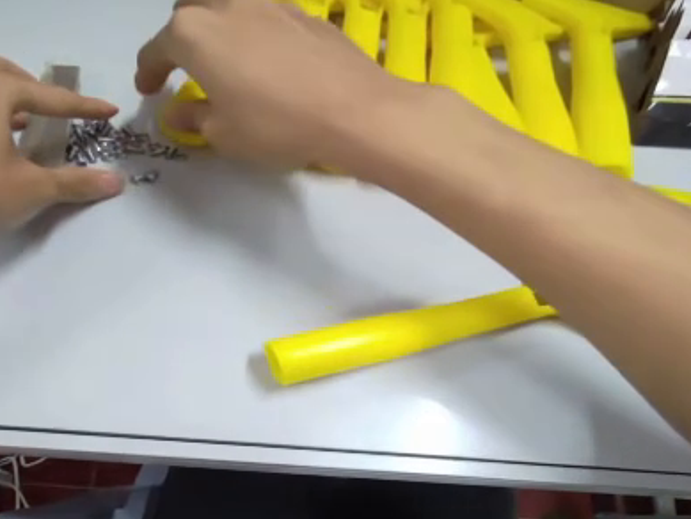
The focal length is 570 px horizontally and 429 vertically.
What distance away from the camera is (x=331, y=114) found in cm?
22.8

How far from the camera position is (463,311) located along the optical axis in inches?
10.63

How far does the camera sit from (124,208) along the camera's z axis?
12.00 inches

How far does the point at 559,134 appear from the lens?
355 mm

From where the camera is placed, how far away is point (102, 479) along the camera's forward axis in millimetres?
890

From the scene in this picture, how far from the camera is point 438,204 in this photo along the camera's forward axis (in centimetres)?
21.7

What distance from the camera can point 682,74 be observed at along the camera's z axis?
15.00 inches

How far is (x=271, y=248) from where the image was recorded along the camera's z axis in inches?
11.88

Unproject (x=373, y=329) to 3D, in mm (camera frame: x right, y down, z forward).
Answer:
(12, 42, 255)

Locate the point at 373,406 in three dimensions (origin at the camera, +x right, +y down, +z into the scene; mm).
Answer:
(13, 91, 256)

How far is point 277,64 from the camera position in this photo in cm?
23.9
